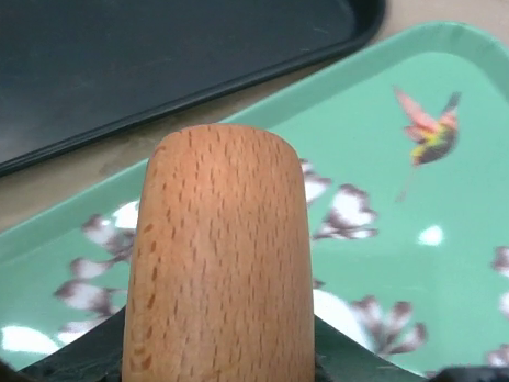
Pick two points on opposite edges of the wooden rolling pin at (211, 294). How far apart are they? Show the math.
Real size ≈ 3.3 cm
Edge pixels: (128, 294), (310, 294)
Size in the image = 310 - 128 = 182 px
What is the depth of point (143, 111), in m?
0.28
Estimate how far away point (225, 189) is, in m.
0.09
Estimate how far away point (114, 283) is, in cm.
25.4
